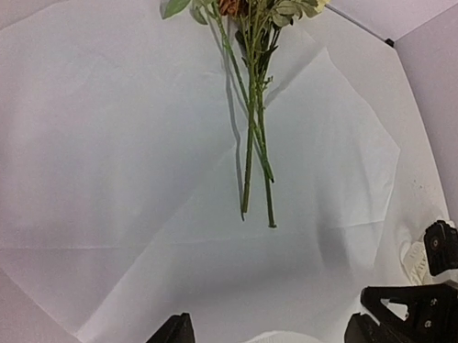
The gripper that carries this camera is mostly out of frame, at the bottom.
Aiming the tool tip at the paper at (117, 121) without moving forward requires fifteen centimetres to the left and one centimetre up.
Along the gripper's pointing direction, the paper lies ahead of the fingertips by twenty centimetres.
